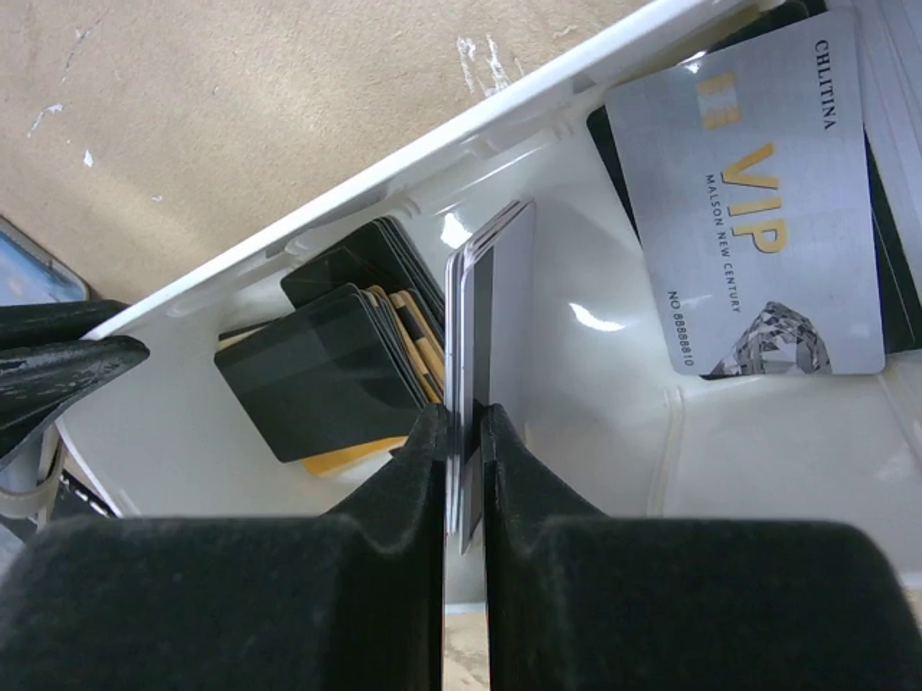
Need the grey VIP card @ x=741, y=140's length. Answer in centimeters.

close to 8.9 cm

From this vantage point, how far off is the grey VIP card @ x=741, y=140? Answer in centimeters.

14.5 cm.

